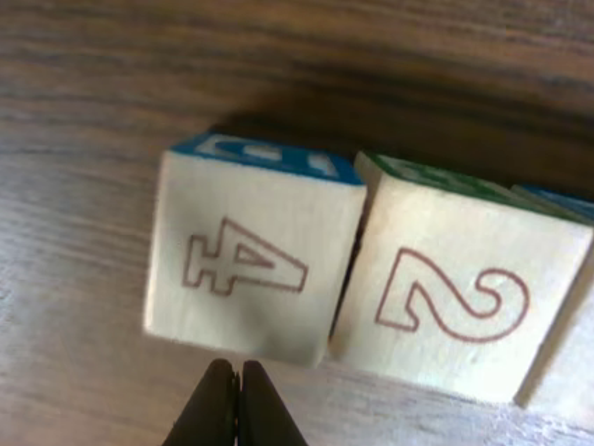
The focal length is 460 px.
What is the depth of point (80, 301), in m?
0.108
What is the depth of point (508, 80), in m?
0.084
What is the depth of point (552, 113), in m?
0.085
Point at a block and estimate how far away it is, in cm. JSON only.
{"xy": [260, 202], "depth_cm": 6.5}
